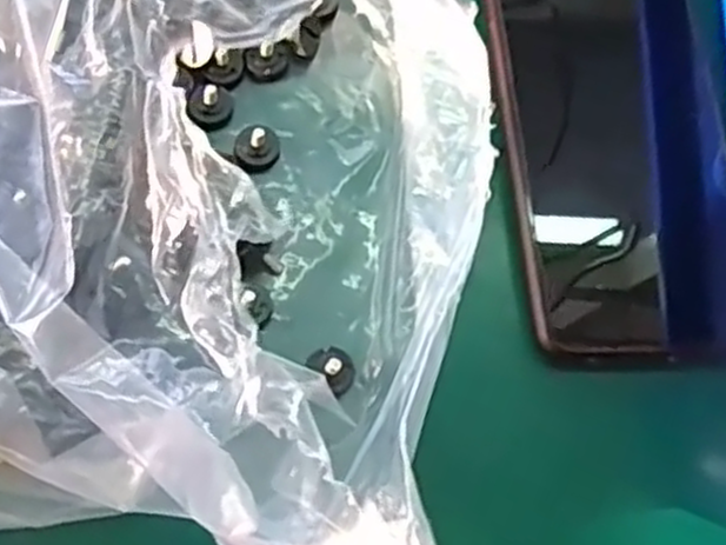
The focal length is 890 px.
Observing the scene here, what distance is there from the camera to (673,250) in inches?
14.21

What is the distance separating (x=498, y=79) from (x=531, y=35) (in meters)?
0.469

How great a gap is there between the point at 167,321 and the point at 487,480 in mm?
125

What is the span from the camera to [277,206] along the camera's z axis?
0.321 m

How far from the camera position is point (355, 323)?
313 mm

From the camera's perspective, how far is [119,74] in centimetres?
22.1

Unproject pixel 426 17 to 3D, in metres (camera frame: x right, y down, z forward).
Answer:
(0.022, -0.094, 0.330)

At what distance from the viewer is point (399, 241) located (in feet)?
1.039

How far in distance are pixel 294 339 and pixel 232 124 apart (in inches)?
3.26

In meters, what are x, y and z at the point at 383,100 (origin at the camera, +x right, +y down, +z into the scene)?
(0.006, -0.064, 0.336)

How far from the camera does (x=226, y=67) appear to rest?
32.5cm

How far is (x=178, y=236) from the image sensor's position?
21.9 cm

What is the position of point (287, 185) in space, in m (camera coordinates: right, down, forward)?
(-0.028, -0.032, 0.324)

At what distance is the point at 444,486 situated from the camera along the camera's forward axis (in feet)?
0.932

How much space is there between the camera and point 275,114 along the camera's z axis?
0.328m

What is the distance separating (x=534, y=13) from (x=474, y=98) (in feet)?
1.593

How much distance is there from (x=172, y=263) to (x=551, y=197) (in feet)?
2.092

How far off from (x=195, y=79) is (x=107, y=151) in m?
0.114
